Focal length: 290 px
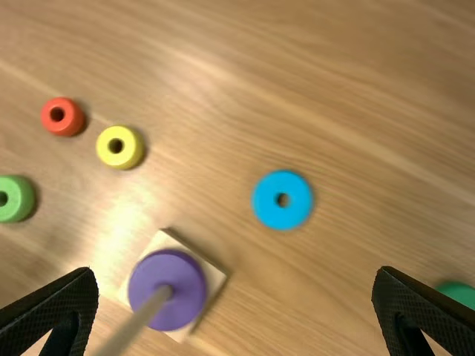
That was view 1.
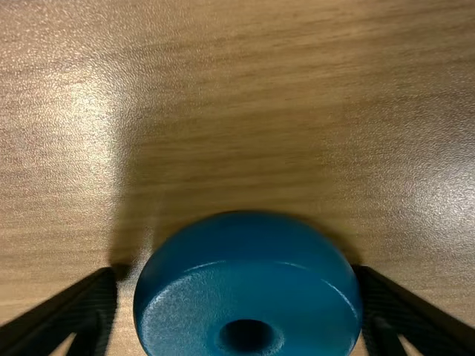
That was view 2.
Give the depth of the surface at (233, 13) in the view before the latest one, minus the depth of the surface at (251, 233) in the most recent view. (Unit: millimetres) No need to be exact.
255 millimetres

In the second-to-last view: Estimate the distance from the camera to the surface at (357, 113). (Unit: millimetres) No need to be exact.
around 316 millimetres

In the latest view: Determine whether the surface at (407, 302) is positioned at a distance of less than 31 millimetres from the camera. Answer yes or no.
no

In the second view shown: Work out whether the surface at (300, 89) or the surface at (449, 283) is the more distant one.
the surface at (449, 283)

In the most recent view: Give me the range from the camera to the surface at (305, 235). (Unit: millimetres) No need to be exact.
around 78 millimetres

